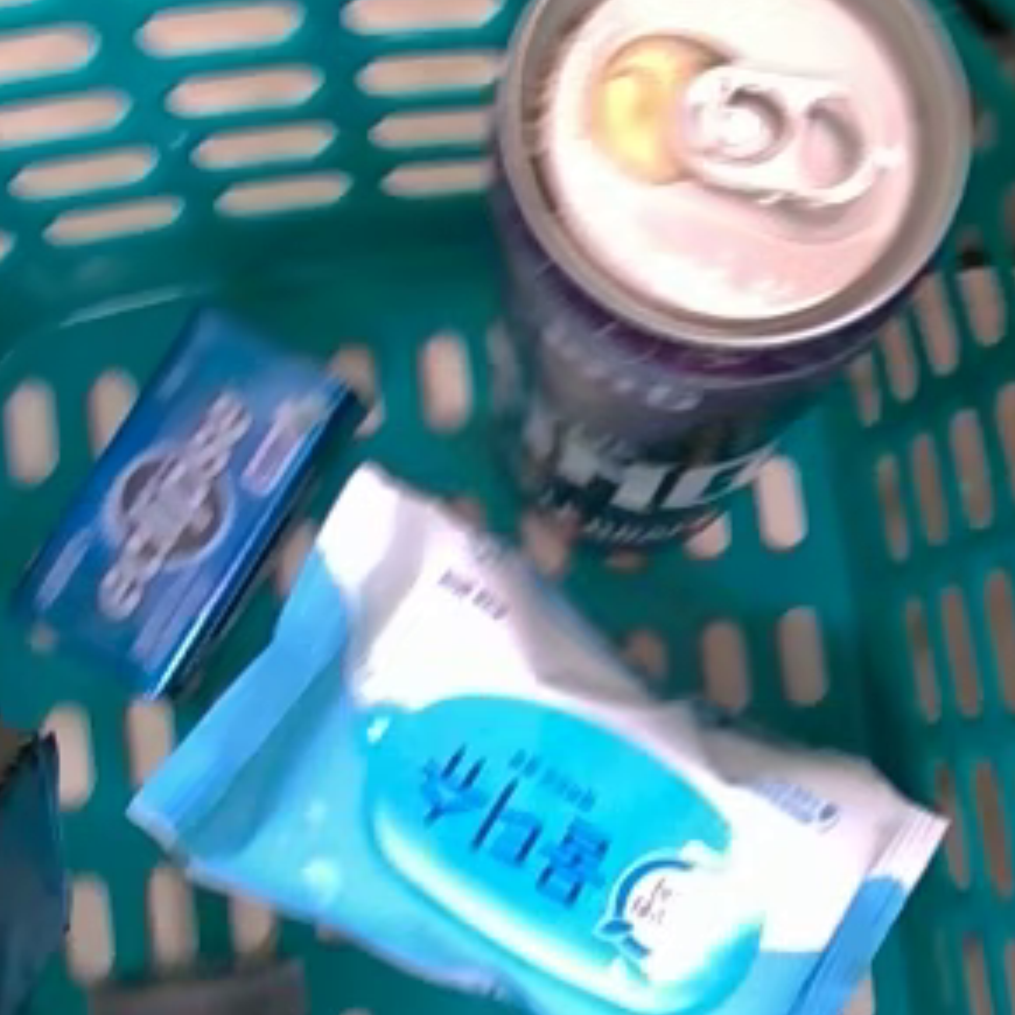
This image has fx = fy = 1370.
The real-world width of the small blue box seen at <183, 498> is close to 3.9 cm.
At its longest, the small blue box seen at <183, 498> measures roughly 7.6 cm.
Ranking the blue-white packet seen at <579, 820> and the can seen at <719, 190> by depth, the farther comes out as the blue-white packet.
